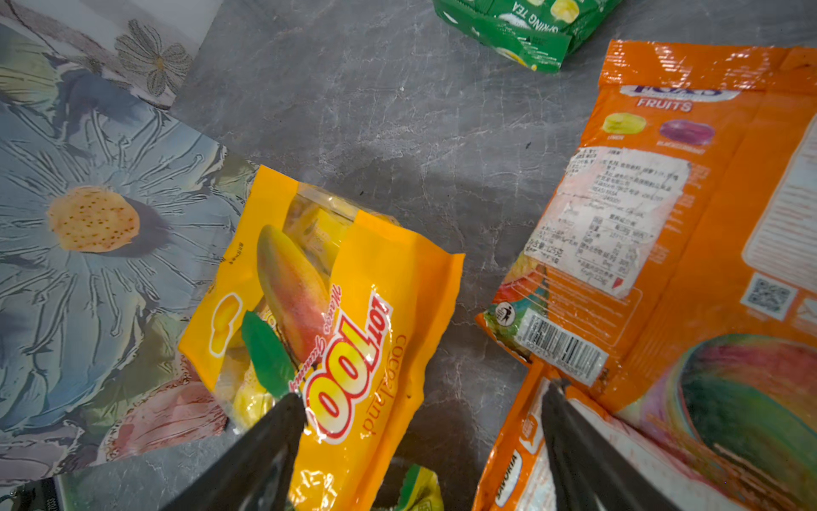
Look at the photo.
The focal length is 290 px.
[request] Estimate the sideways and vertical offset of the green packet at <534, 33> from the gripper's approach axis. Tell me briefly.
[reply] Shift 0.068m right and 0.115m up.
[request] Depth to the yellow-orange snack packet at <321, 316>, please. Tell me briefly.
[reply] Approximately 0.151m.
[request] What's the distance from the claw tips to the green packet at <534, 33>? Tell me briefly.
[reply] Distance is 0.192m.
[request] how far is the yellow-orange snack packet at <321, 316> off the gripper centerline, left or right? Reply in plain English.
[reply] 0.049m left to line up with the yellow-orange snack packet at <321, 316>.
